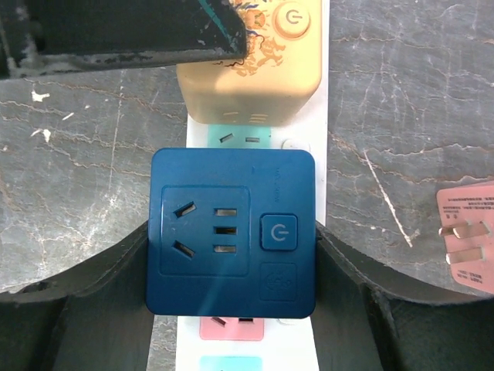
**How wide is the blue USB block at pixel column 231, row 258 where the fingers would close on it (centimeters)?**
5.8 centimeters

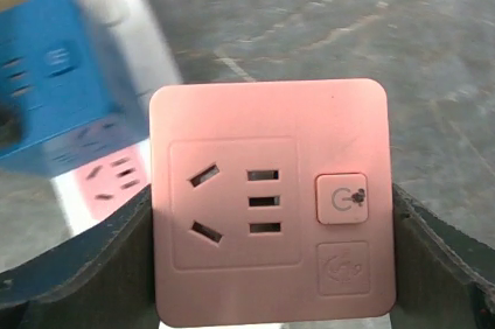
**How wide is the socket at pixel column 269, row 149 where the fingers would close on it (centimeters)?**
5.8 centimeters

